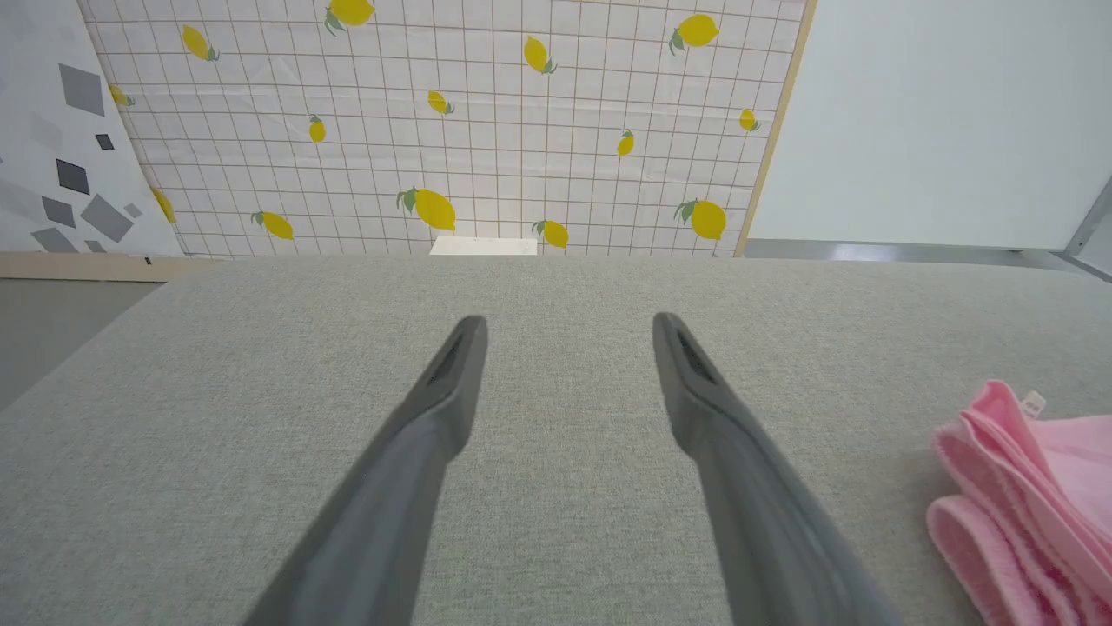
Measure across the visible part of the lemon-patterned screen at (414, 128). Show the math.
True span ≈ 123.9 cm
Edges: (127, 128), (772, 128)
Span in pixels = 772 - 127 = 645 px
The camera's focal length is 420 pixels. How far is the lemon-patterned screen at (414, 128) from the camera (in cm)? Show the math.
Depth = focal length · true span / span in pixels = 420 · 123.9 / 645 = 80.7 cm
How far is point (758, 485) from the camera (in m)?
0.061
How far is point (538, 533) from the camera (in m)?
0.183
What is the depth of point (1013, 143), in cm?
102.9
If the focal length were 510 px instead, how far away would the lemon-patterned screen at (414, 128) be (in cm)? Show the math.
Depth = focal length · true span / span in pixels = 510 · 123.9 / 645 = 98.0 cm
